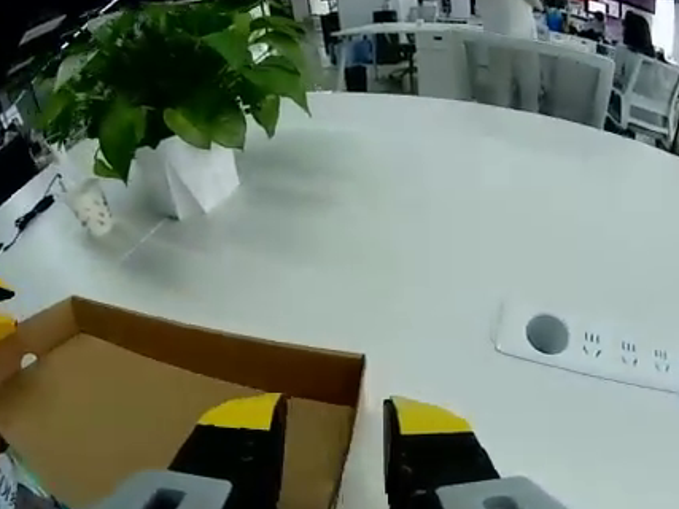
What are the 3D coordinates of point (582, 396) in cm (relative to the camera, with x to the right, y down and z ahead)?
(18.8, 11.1, 19.2)

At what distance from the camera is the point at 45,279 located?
38.6 centimetres

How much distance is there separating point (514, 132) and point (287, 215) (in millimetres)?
451

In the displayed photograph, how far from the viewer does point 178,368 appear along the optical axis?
242mm

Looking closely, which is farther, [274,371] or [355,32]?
[355,32]

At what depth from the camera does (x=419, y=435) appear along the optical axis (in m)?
0.08

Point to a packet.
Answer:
(11, 501)

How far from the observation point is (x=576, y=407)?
7.36 inches

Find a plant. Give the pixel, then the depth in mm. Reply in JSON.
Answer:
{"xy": [182, 86], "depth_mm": 314}

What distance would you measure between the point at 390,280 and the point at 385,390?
0.366ft

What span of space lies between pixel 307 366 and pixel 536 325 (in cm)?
19.5

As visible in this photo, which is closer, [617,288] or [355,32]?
[617,288]

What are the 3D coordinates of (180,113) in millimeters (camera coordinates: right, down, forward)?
(-161, -142, 290)

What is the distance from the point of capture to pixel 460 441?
7.6 cm

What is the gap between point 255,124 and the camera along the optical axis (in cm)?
71.3

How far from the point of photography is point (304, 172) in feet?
1.62

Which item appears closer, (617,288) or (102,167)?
(617,288)

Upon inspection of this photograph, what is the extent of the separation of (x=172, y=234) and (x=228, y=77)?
221 millimetres

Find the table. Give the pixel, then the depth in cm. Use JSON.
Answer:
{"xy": [444, 215], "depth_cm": 37.7}

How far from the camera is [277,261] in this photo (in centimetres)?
35.1
